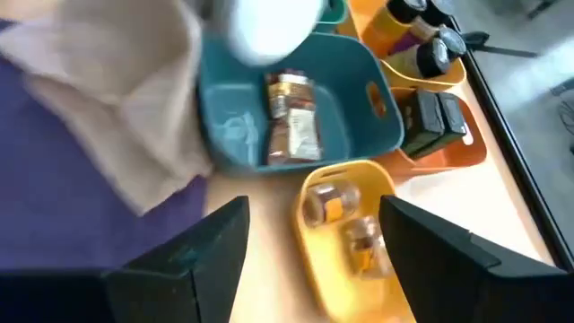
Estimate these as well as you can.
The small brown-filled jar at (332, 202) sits nineteen centimetres from the gripper's fingertips.
